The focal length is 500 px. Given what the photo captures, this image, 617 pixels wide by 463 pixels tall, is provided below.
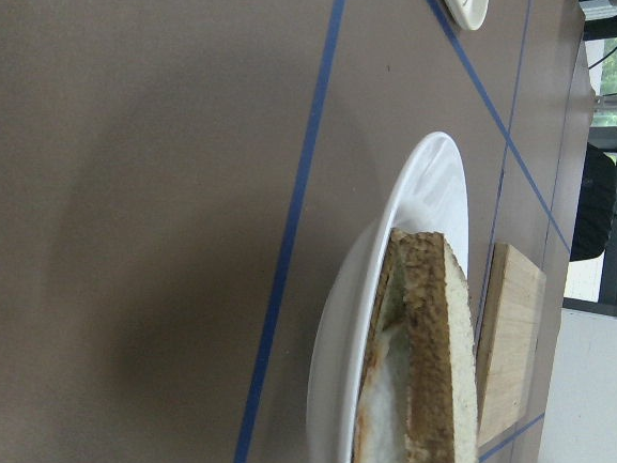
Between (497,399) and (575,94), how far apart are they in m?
0.70

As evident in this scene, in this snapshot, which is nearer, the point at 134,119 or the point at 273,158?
the point at 134,119

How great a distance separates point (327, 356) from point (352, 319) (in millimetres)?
17

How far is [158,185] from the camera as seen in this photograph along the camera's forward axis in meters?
0.18

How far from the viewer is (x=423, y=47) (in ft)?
1.18

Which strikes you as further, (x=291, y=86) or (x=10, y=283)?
(x=291, y=86)

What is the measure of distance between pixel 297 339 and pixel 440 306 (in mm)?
107

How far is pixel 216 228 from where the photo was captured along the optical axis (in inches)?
8.04

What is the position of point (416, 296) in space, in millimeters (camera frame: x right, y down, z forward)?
(39, 24, 181)

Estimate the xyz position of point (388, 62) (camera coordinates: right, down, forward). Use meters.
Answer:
(0.051, -0.107, 0.318)

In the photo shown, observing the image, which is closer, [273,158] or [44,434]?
[44,434]

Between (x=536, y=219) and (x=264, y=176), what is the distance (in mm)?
710

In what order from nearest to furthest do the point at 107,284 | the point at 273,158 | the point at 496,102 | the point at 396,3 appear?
1. the point at 107,284
2. the point at 273,158
3. the point at 396,3
4. the point at 496,102

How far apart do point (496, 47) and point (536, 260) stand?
1.522 feet

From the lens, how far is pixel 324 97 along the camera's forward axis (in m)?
0.26

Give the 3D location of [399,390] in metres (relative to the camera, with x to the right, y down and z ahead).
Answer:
(0.035, 0.061, 0.190)

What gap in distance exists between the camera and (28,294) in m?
0.14

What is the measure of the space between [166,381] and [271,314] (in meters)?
0.07

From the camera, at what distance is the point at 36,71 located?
0.14 metres

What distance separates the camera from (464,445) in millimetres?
175

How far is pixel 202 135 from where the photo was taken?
0.19m

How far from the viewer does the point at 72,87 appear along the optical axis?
0.15 metres

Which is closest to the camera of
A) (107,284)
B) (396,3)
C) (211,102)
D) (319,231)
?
(107,284)
